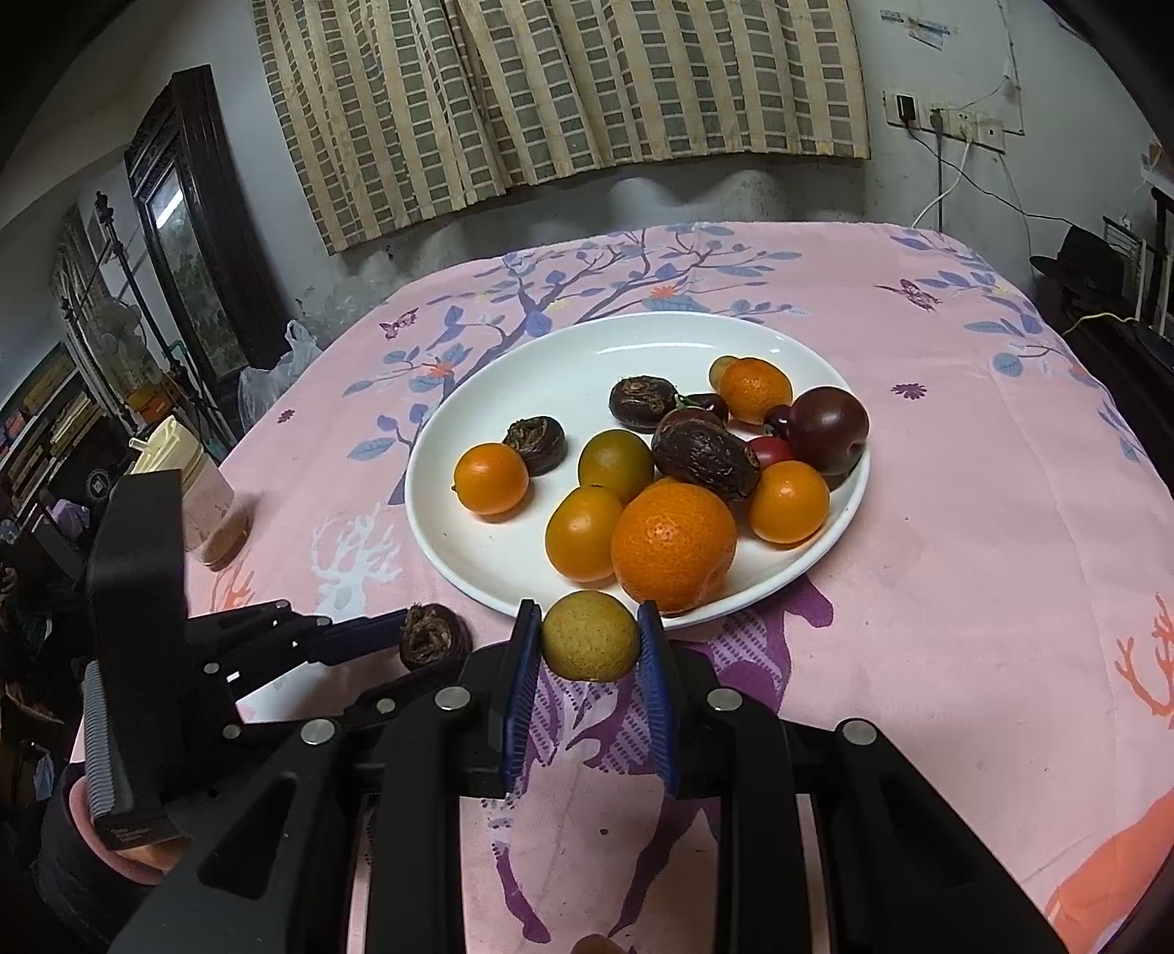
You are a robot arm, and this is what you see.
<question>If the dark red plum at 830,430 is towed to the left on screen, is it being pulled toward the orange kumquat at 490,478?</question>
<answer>yes</answer>
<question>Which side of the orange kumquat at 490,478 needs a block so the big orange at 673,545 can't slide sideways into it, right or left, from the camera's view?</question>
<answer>right</answer>
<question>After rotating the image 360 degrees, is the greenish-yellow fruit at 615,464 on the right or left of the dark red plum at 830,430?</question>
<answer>left</answer>
